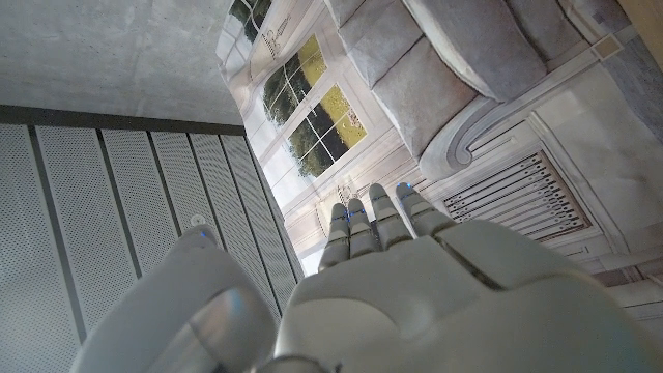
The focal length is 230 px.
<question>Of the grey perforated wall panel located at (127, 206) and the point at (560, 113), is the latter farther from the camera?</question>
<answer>No.</answer>
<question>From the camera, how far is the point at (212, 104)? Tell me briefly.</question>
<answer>Estimated at 144.0 cm.</answer>
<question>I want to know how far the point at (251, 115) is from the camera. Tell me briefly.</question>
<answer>Maybe 88.5 cm.</answer>
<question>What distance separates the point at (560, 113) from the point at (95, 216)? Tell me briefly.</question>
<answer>~158.3 cm</answer>
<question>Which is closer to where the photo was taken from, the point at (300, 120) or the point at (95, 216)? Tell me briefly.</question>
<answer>It's the point at (300, 120).</answer>
